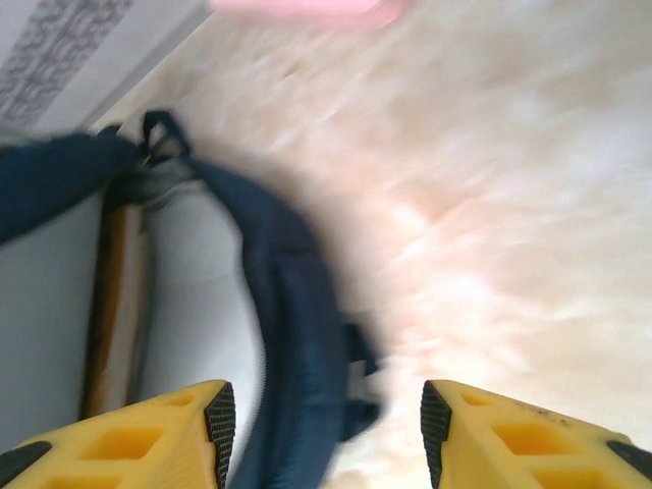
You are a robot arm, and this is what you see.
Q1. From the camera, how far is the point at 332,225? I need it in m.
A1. 0.284

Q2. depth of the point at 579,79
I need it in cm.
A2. 19.3

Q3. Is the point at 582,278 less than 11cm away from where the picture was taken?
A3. No.

